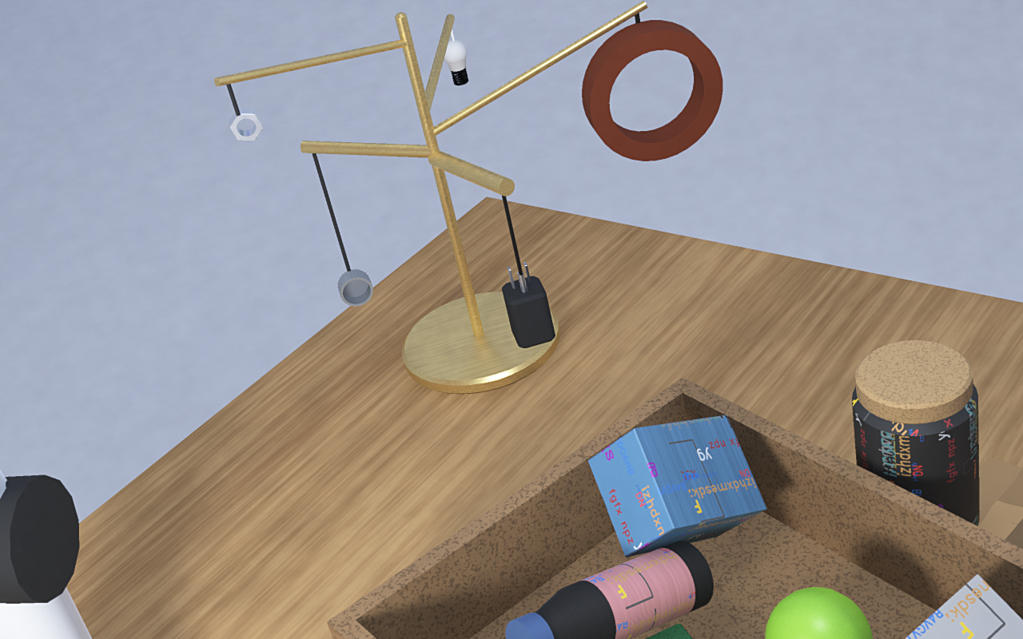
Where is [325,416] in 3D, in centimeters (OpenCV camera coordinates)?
(-15.2, 7.9, 114.9)

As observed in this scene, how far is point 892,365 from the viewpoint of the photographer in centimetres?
86.4

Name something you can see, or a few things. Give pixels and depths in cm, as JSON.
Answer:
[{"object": "cap", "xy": [355, 287], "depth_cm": 120.3}]

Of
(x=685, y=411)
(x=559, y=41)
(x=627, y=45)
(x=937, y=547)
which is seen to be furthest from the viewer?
(x=559, y=41)

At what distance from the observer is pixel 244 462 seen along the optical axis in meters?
1.12

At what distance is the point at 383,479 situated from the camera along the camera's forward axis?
106.6 centimetres

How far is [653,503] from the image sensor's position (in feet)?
2.73

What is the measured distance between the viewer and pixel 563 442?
1062 mm

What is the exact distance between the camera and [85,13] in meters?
4.13

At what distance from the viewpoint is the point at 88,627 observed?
3.250ft

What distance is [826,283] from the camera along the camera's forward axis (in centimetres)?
117.0

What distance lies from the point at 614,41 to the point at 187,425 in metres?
1.38

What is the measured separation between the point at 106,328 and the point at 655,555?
75.19 inches

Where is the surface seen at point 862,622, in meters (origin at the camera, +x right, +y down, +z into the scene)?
(0.196, 0.169, 0.786)

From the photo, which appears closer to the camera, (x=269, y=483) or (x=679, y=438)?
(x=679, y=438)

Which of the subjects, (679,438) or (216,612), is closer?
(679,438)

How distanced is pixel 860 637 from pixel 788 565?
0.427ft

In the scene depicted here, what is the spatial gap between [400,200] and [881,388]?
198.3 centimetres
